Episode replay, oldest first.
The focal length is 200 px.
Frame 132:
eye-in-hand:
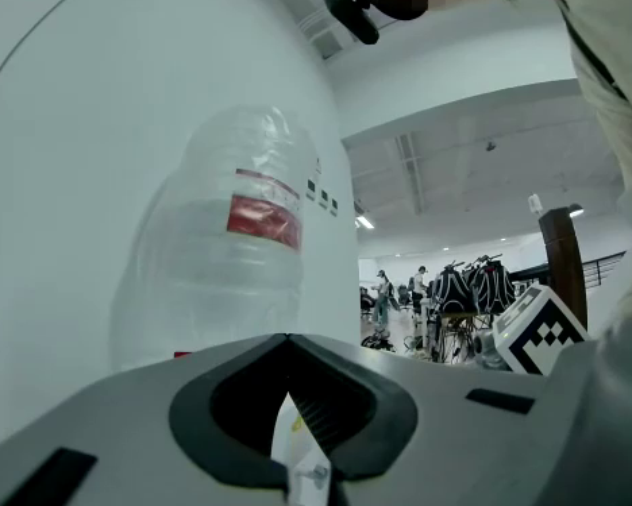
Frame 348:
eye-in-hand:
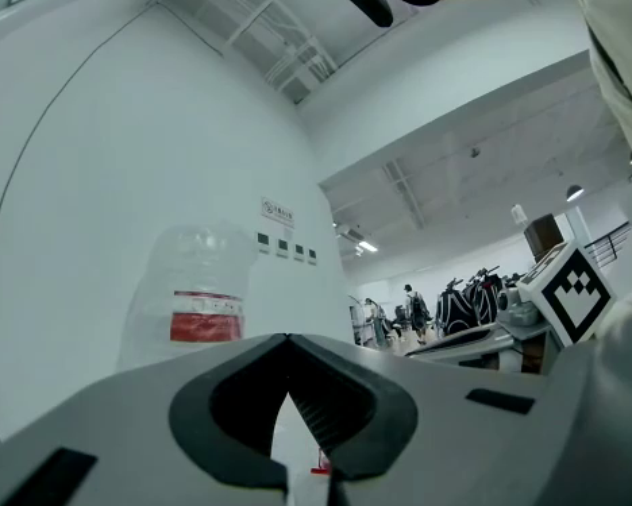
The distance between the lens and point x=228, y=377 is 6.3 cm.
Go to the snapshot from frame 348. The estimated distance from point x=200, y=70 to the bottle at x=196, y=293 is 140.5 cm.
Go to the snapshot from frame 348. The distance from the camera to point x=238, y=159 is 96.7 cm.
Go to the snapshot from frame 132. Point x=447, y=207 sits 483.0 cm from the camera.
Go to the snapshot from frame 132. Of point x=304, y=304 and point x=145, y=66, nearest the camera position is point x=145, y=66.
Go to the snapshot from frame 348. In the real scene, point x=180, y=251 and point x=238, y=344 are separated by 40.8 cm, point to point.
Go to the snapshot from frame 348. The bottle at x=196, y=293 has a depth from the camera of 37.7 cm.
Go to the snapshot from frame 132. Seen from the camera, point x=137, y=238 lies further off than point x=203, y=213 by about 4.9 cm.
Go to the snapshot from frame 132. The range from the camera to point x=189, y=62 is 37.5 cm.
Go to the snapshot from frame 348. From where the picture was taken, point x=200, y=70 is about 85.9 cm away.
